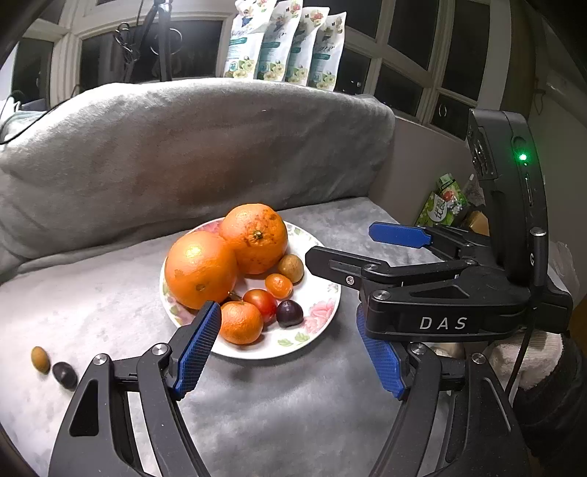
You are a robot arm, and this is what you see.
1. Find the depth of the spot at pixel (151, 156). A rough figure will do. Reply in plain English.
Depth: 196 millimeters.
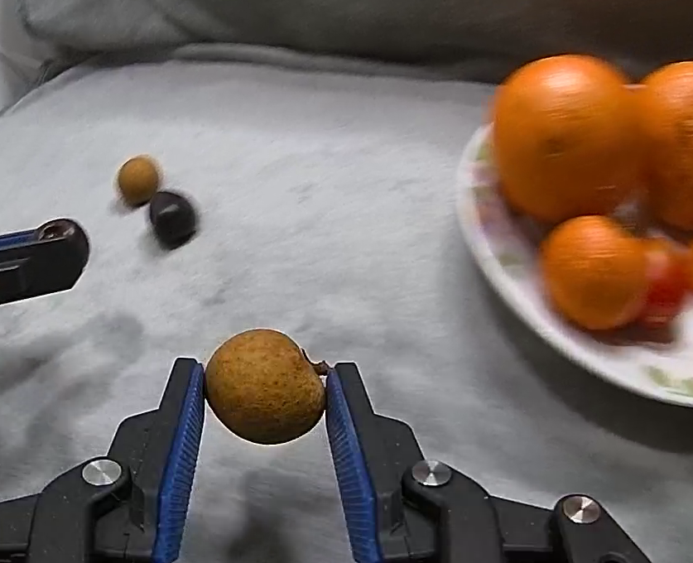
2. Find the depth of the spot at pixel (661, 287). A rough figure will do. Reply in plain English.
Depth: 153 millimeters.
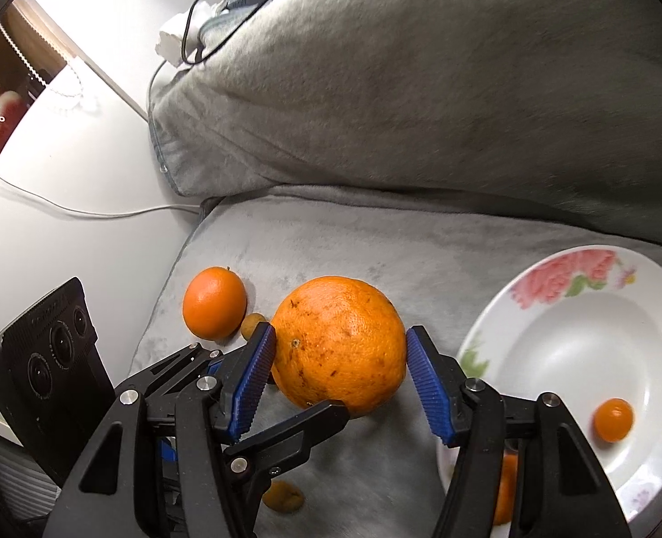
3. Find the depth of the spot at pixel (334, 181). A rough figure will do. Reply in plain English.
Depth: 263 millimeters.
